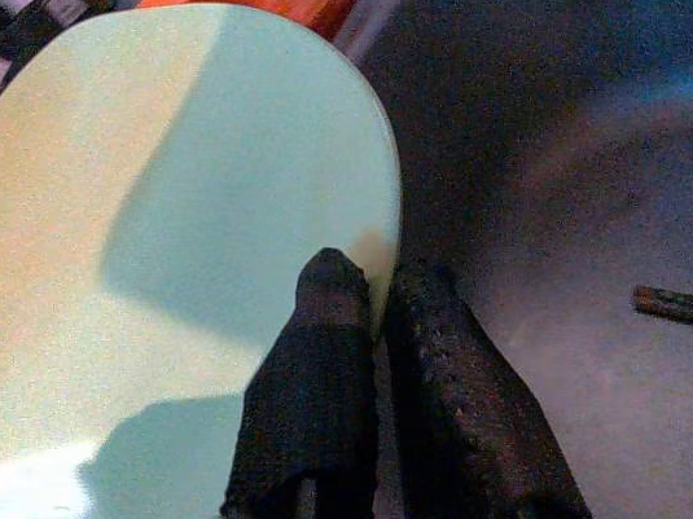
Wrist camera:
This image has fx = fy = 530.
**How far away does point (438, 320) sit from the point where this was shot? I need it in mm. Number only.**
74

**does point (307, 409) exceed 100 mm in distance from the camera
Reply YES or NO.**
NO

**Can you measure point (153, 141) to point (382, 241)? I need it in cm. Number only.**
10.8

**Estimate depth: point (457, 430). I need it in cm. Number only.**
6.2

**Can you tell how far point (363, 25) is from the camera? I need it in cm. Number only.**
27.8

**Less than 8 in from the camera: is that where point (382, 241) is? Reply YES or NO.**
YES

